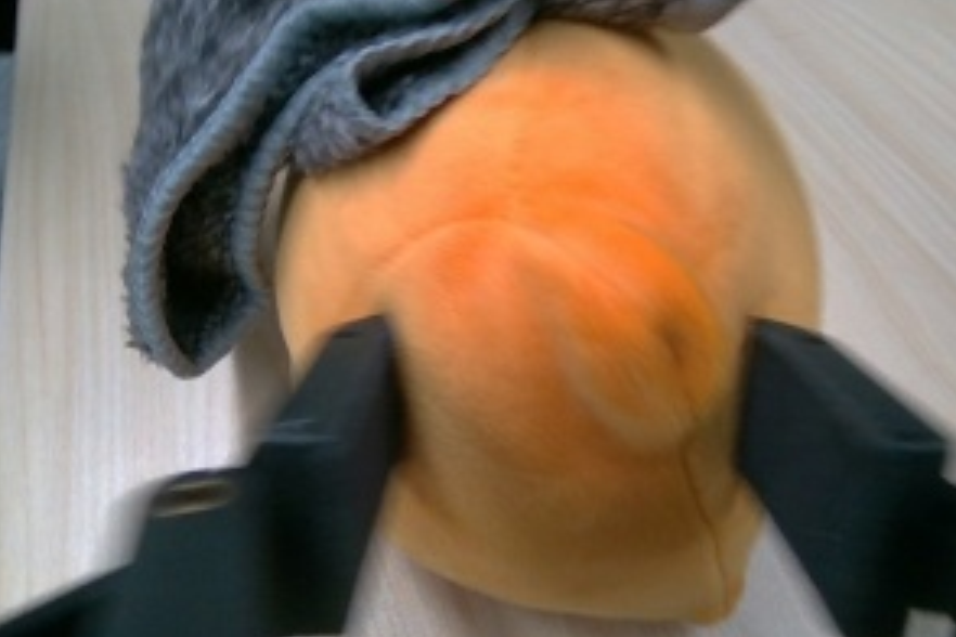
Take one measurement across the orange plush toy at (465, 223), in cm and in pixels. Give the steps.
True size ≈ 8.0 cm
Endpoints: (439, 15), (513, 598)
Size in pixels = √((513 - 439)² + (598 - 15)²) = 588 px
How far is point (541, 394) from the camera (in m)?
0.09
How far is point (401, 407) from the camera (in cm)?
9.2
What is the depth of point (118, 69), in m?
0.29
